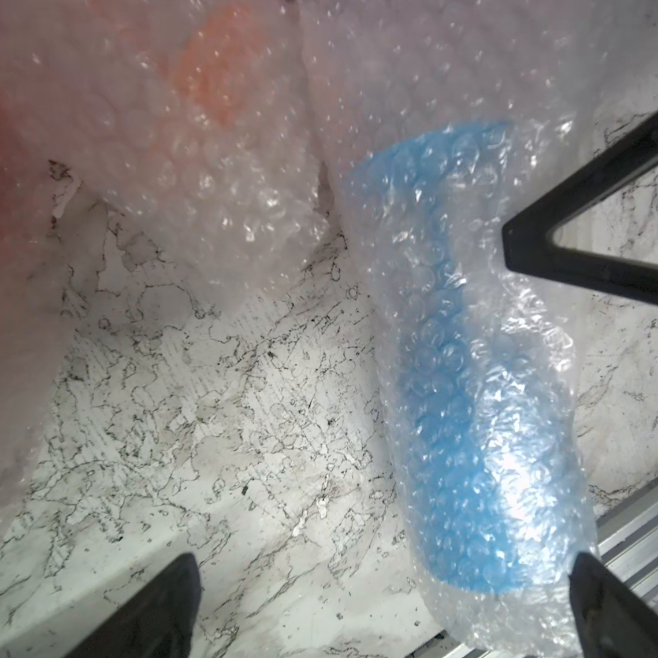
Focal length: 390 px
Do I correct left or right to get aligned with the bubble wrap seen at x=419, y=169?
Answer:
Right
Teleop check — nudging the hand 2 inches forward, would it still be short of the bubble wrap seen at x=419, y=169? True or false?
Answer:
True
vertical gripper-frame offset to the bubble wrap seen at x=419, y=169, in inches? A rough figure will do. Say it as you would aloud.
Answer:
Three inches up
